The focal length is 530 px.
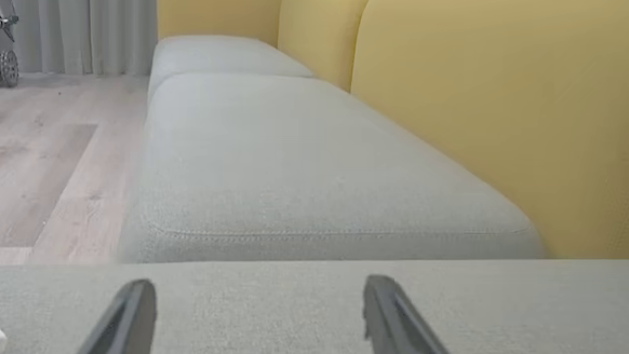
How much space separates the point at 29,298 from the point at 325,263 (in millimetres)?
255

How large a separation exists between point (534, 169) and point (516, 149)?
0.187ft

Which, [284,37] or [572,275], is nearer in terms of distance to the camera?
[572,275]

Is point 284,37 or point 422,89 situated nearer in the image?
point 422,89

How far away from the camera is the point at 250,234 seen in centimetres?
62.6

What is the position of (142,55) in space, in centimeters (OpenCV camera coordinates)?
(-119.0, -83.7, 366.7)

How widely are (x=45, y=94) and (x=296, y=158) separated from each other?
101.28 inches

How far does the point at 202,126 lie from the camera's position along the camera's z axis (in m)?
0.974

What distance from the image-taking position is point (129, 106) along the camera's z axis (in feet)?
8.992

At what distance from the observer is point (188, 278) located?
431 mm

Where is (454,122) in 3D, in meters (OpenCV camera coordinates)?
(0.266, -0.102, 1.075)

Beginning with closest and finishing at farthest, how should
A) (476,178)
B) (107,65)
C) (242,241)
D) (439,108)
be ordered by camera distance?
(242,241)
(476,178)
(439,108)
(107,65)

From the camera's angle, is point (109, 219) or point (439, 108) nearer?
point (439, 108)

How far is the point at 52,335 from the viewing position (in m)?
0.332

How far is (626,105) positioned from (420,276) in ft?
1.304

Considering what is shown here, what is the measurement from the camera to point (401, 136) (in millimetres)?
1056

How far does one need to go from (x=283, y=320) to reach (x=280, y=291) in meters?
0.044

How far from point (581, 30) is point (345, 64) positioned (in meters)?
1.062

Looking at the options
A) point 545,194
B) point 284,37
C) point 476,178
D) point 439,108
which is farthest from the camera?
point 284,37

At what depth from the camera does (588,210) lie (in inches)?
29.02

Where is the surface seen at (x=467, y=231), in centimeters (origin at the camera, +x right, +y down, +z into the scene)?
(19.5, 7.2, 70.0)

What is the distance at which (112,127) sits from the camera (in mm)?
2337

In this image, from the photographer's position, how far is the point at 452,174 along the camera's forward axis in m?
0.860
